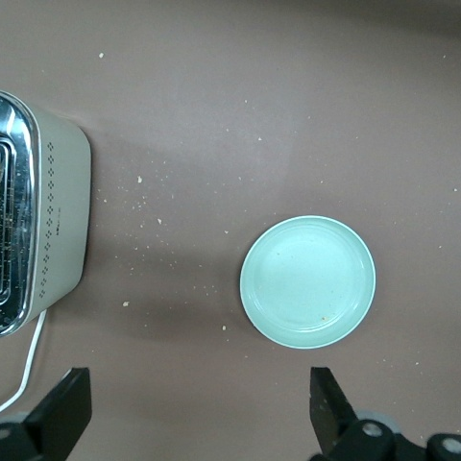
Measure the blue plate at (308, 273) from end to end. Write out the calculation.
Physical size ≈ 19.8 cm
Endpoints: (240, 282), (375, 282)
Size in pixels = 375 − 240 = 135 px
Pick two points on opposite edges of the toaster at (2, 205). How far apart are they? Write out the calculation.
Physical size ≈ 23.8 cm
Endpoints: (2, 91), (2, 335)
Size in pixels = 335 − 91 = 244 px
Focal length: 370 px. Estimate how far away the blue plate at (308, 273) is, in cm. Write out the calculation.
Distance = focal length × physical size ÷ size in pixels = 370 × 19.8 ÷ 135 = 54.3 cm
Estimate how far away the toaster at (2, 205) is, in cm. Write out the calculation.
Distance = focal length × physical size ÷ size in pixels = 370 × 23.8 ÷ 244 = 36.1 cm
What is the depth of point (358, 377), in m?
0.59
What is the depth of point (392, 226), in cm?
55.6
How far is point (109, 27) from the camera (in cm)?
50.5
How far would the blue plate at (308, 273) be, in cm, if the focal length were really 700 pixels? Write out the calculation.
Distance = focal length × physical size ÷ size in pixels = 700 × 19.8 ÷ 135 = 102.7 cm
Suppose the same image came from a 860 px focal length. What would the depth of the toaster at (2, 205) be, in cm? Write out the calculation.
Distance = focal length × physical size ÷ size in pixels = 860 × 23.8 ÷ 244 = 83.9 cm
